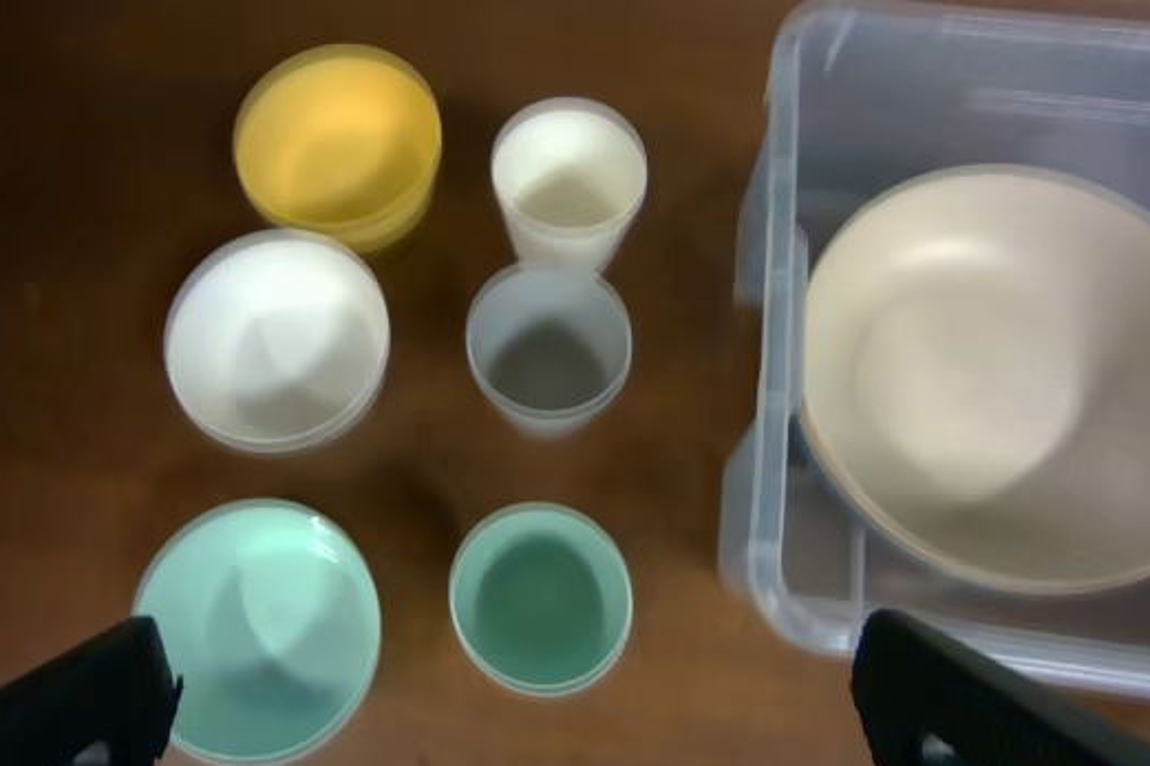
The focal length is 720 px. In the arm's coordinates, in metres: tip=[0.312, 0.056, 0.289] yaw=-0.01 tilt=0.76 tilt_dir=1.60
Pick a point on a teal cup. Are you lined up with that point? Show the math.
Teal cup: pixel (541, 583)
Spot straight below the gripper: (538, 629)
Offset right in the picture ≈ 0.002 m
Offset up in the picture ≈ 0.022 m
Picture right, in the arm's axes = (cos(yaw), sin(yaw)) = (cos(-0.01), sin(-0.01)) = (1.000, -0.010)
Picture up, in the arm's axes = (-sin(yaw), cos(yaw)) = (0.010, 1.000)
Move = offset right × picture right + offset up × picture up = 0.002 × (1.000, -0.010) + 0.022 × (0.010, 1.000) = (0.002, 0.022) m
New position = tip + move = (0.312, 0.056) + (0.002, 0.022) = (0.314, 0.078) m
Distance to move = √(0.002² + 0.022²) = 0.022 m
Lined up (within 0.02 m)? 0.022 ≥ 0.02, so no
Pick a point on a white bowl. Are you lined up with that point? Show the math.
White bowl: pixel (277, 327)
Spot straight below the gripper: (538, 629)
Offset right in the picture ≈ -0.156 m
Offset up in the picture ≈ 0.168 m
Picture right, in the arm's axes = (cos(yaw), sin(yaw)) = (cos(-0.01), sin(-0.01)) = (1.000, -0.010)
Picture up, in the arm's axes = (-sin(yaw), cos(yaw)) = (0.010, 1.000)
Move = offset right × picture right + offset up × picture up = -0.156 × (1.000, -0.010) + 0.168 × (0.010, 1.000) = (-0.154, 0.170) m
New position = tip + move = (0.312, 0.056) + (-0.154, 0.170) = (0.158, 0.226) m
Distance to move = √((-0.154)² + 0.170²) = 0.229 m
Lined up (within 0.02 m)? 0.229 ≥ 0.02, so no
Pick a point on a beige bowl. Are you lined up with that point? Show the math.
Beige bowl: pixel (1016, 341)
Spot straight below the gripper: (538, 629)
Offset right in the picture ≈ 0.261 m
Offset up in the picture ≈ 0.152 m
Picture right, in the arm's axes = (cos(yaw), sin(yaw)) = (cos(-0.01), sin(-0.01)) = (1.000, -0.010)
Picture up, in the arm's axes = (-sin(yaw), cos(yaw)) = (0.010, 1.000)
Move = offset right × picture right + offset up × picture up = 0.261 × (1.000, -0.010) + 0.152 × (0.010, 1.000) = (0.263, 0.149) m
New position = tip + move = (0.312, 0.056) + (0.263, 0.149) = (0.575, 0.205) m
Distance to move = √(0.263² + 0.149²) = 0.302 m
Lined up (within 0.02 m)? 0.302 ≥ 0.02, so no
